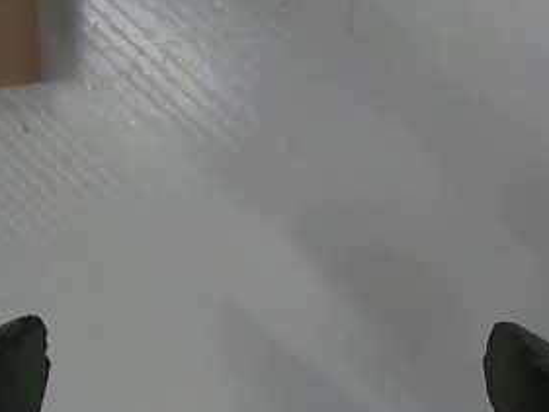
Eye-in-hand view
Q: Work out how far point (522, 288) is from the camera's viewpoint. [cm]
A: About 20.8 cm.
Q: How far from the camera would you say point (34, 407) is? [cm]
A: I'd estimate 14.3 cm.
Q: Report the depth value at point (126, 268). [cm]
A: Somewhere near 23.6 cm.
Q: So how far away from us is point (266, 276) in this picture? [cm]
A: Estimated at 22.5 cm.
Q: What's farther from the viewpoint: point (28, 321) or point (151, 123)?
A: point (151, 123)
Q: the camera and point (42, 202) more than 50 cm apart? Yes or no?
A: no
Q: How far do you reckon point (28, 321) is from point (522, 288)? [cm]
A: Roughly 13.0 cm.
